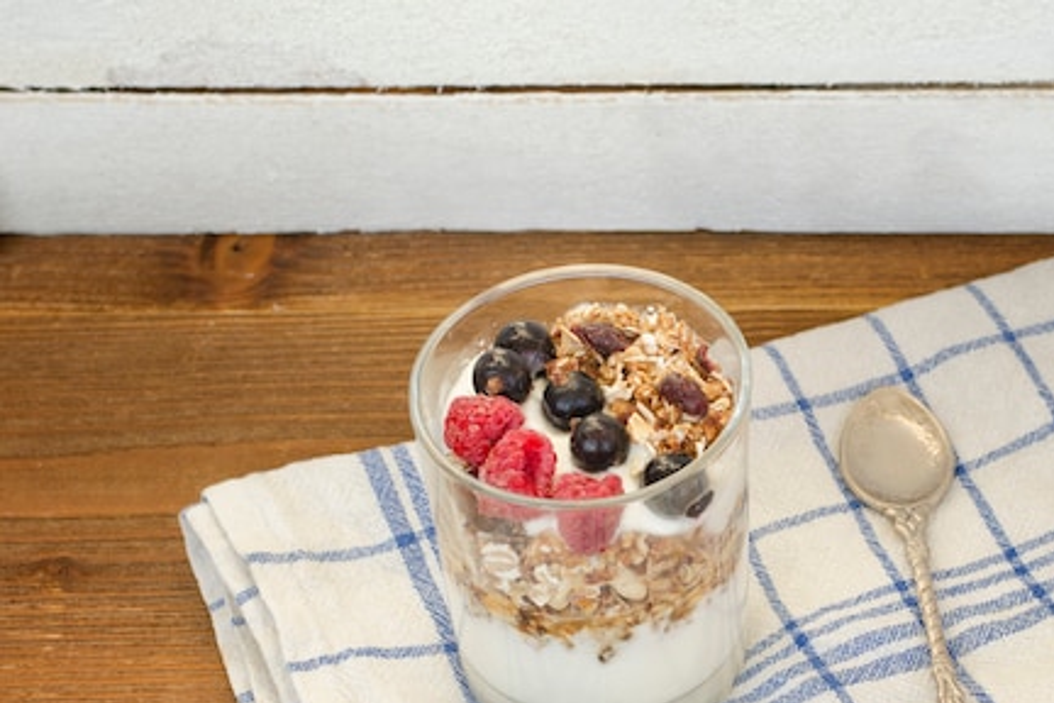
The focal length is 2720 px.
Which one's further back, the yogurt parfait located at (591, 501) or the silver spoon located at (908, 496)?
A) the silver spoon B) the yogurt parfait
A
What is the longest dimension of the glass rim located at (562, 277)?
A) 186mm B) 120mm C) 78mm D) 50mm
C
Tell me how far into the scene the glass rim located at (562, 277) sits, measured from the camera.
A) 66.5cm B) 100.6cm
A
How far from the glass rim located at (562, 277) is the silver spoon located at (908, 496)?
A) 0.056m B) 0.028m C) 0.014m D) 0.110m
D
